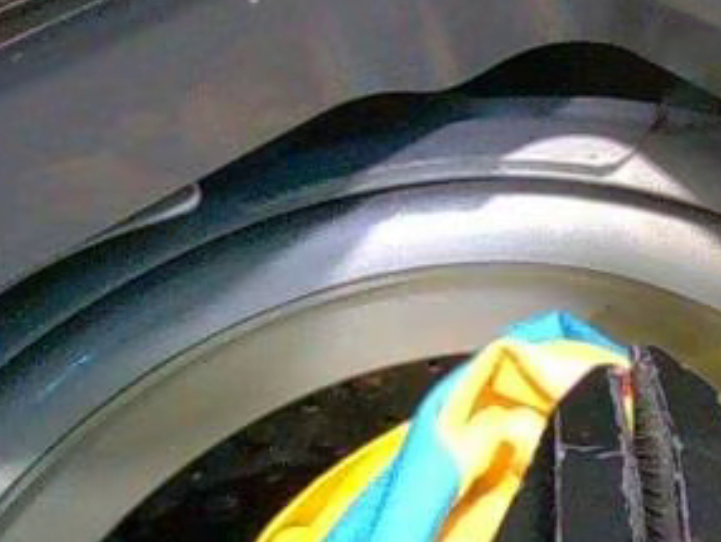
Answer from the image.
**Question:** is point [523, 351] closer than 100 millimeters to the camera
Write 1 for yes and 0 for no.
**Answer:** 0

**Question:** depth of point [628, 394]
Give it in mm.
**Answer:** 97 millimeters

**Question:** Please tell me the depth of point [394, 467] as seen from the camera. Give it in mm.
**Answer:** 308 millimeters

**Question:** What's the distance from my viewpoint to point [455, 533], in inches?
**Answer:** 11.5 inches

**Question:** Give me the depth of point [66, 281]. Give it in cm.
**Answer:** 36.5 centimeters

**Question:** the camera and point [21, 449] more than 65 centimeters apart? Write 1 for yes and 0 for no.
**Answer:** 0

